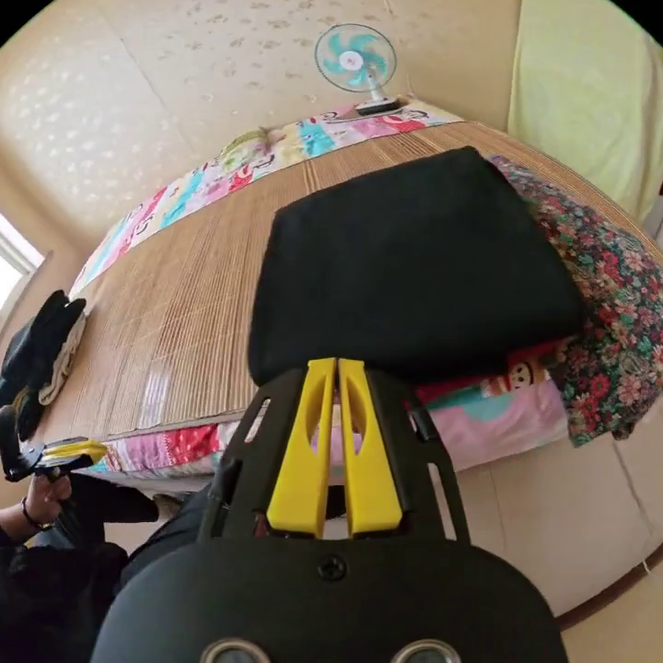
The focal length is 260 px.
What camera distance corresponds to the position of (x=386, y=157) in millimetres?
571

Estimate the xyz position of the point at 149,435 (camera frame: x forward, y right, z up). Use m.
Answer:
(0.327, -0.293, -0.156)

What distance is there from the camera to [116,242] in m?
1.110

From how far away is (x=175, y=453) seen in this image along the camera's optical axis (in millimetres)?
305

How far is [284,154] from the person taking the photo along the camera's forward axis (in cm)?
85.2

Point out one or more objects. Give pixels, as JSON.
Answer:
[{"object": "fan", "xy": [354, 61]}, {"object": "black pants", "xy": [414, 263]}, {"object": "floral garment", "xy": [626, 285]}]

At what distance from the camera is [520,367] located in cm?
21.2

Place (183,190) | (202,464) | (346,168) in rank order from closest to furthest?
(202,464) < (346,168) < (183,190)

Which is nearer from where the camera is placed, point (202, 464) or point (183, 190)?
point (202, 464)

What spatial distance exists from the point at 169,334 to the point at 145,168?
1.575 m

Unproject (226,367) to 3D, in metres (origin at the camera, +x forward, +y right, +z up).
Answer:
(0.349, -0.152, -0.050)

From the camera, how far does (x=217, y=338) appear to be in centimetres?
39.0

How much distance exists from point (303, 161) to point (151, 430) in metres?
0.823

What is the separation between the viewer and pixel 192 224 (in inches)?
29.39

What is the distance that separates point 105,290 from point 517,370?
121.5 cm

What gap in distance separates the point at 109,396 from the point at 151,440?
0.220 metres

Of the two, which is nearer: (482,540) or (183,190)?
(482,540)

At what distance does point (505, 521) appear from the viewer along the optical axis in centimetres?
49.8
